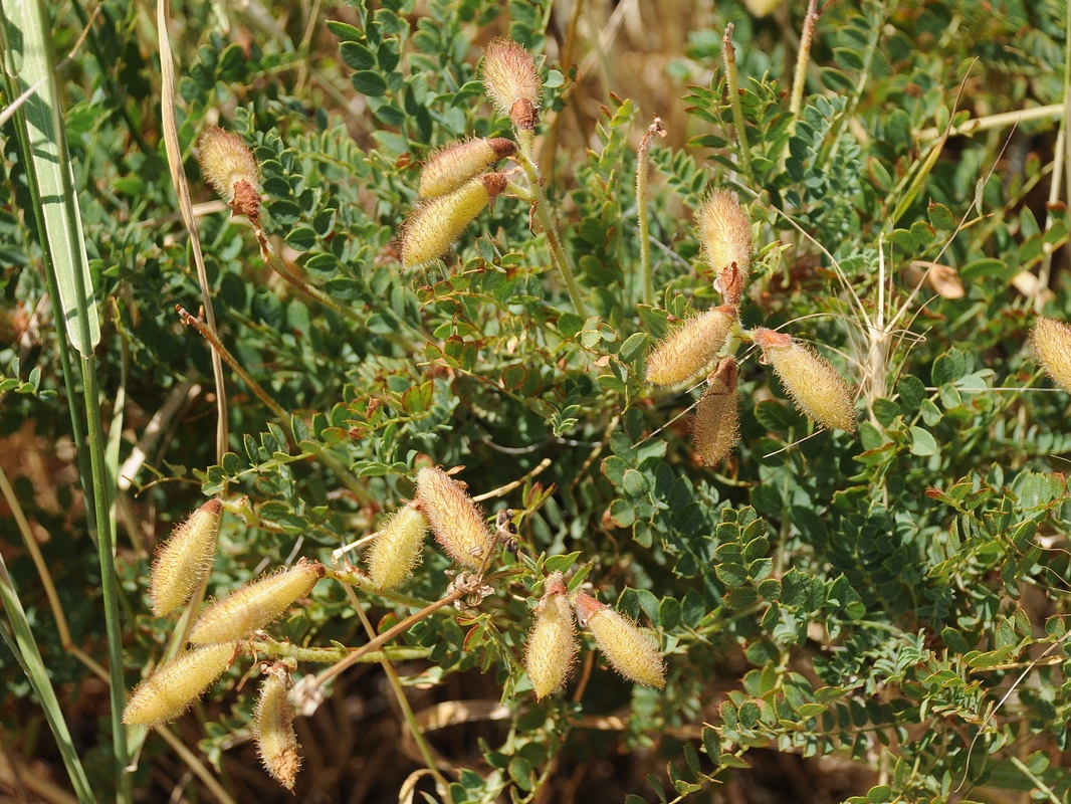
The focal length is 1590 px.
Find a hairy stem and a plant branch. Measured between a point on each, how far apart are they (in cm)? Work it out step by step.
Hairy stem: pixel (643, 208), depth ~ 26.8 cm
Plant branch: pixel (547, 219), depth ~ 26.1 cm
Difference across the image ~ 1.6 cm
Depth difference = 26.8 - 26.1 = 0.7 cm
Total distance = sqrt(difference across the image**2 + depth difference**2) = sqrt(1.6**2 + 0.7**2) = 1.7 cm
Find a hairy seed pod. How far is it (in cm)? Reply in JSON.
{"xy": [255, 605], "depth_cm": 24.9}
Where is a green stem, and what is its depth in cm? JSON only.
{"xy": [275, 407], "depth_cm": 28.5}
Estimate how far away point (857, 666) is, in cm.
27.5
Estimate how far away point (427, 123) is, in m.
0.31
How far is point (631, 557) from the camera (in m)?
0.31
